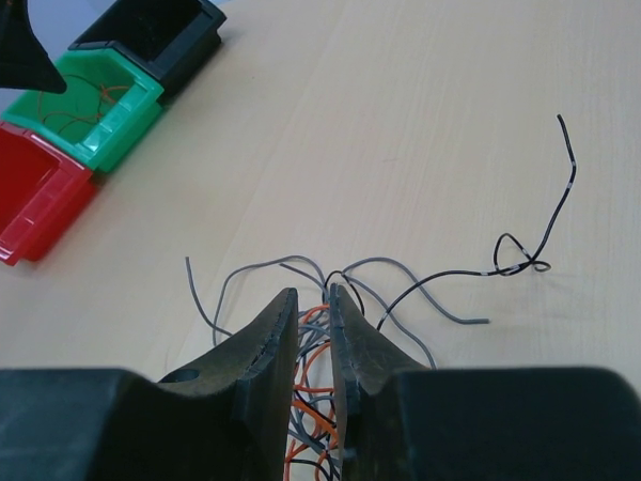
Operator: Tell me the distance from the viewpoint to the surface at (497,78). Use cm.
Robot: 29.0 cm
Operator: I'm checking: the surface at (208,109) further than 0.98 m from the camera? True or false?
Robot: false
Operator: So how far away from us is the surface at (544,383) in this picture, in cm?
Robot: 3.3 cm
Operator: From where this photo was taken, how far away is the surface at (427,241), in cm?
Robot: 24.5 cm
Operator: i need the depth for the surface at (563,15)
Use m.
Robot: 0.293 m
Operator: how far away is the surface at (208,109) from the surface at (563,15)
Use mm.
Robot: 333 mm
